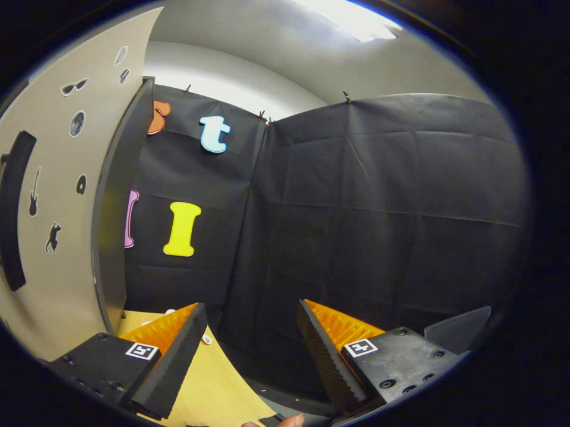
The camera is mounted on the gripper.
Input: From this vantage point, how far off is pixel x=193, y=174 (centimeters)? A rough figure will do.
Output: 97 cm
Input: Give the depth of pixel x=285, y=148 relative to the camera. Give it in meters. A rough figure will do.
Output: 1.10 m
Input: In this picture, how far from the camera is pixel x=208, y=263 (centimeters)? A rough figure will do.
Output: 110 cm
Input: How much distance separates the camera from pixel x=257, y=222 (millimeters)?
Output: 1161 mm
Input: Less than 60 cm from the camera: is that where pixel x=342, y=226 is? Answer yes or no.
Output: no
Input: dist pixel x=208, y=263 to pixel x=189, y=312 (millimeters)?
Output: 1103 mm
